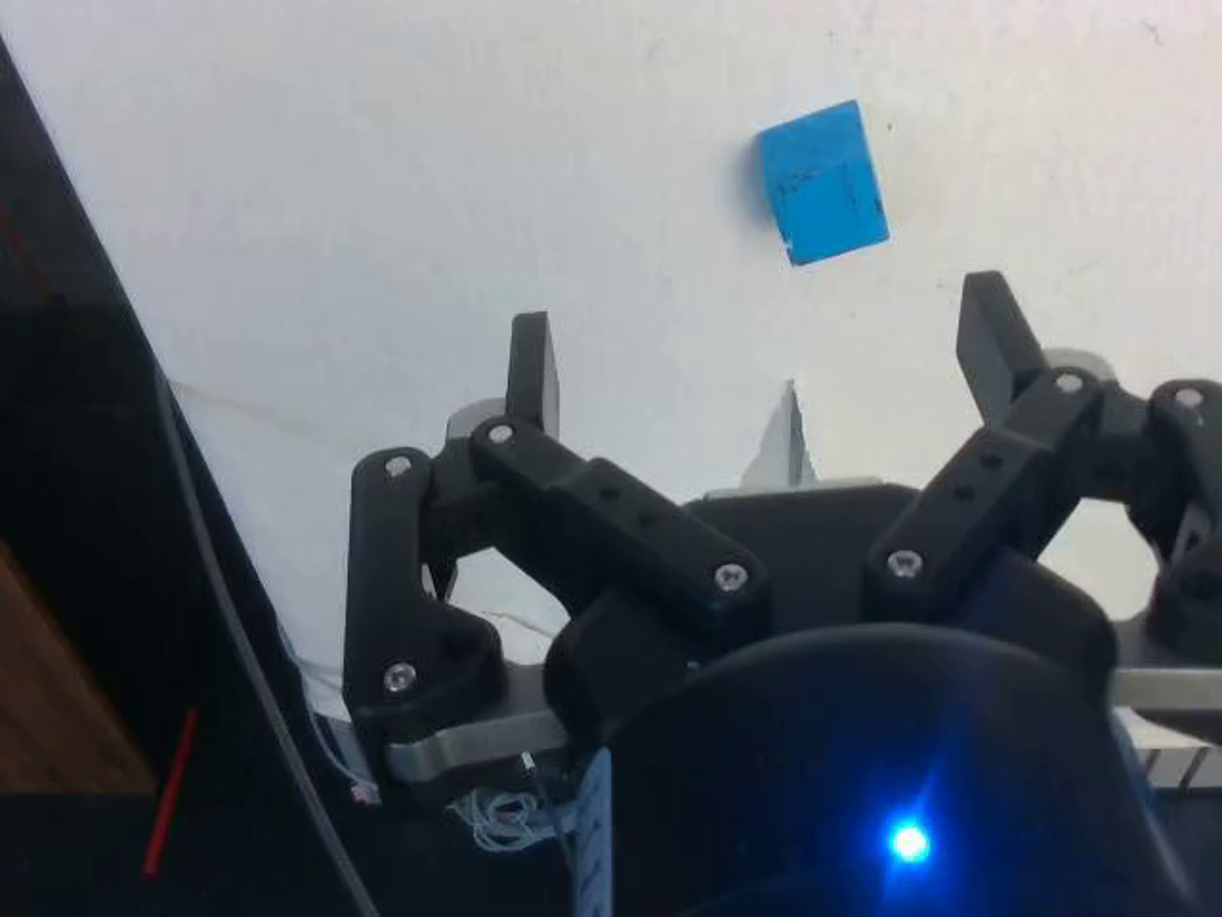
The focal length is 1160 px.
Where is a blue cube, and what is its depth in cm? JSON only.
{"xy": [825, 199], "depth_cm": 54.8}
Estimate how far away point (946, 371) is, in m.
0.685
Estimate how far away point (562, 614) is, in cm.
86.2
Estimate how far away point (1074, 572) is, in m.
0.814
